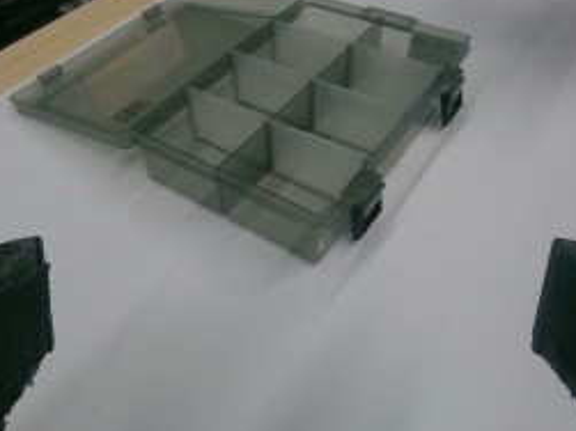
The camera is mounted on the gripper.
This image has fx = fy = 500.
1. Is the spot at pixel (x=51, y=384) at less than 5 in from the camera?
no
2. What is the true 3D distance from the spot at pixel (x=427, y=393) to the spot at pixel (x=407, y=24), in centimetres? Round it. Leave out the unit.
26
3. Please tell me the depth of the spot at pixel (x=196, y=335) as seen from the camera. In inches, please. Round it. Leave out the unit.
10
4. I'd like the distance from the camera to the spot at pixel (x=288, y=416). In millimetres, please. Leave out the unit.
220
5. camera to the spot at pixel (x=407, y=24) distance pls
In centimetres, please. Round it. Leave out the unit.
37
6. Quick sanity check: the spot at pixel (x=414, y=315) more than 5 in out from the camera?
yes
